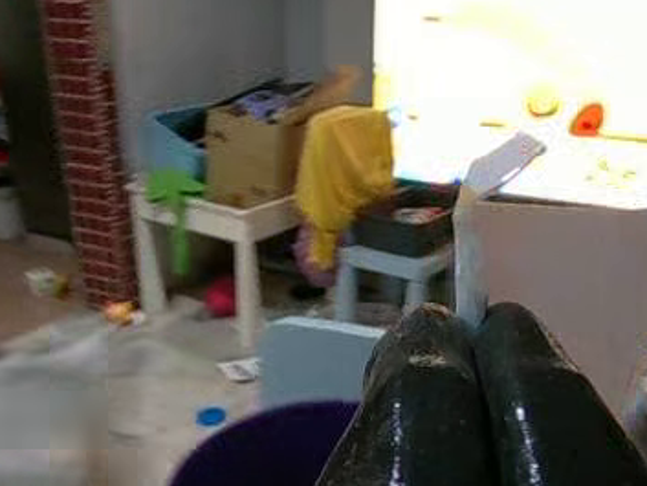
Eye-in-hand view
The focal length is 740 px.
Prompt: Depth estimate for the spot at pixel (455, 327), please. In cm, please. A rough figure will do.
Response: Approximately 9 cm.

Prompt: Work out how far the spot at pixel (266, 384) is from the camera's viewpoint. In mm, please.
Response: I'd say 790 mm.

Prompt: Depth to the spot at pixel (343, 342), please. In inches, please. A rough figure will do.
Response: Around 29 in.

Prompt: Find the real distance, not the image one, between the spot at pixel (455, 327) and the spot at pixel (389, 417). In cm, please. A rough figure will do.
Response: I get 3 cm.

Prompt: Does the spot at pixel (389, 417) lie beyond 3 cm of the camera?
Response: Yes.

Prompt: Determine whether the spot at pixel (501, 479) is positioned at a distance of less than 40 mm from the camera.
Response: No.

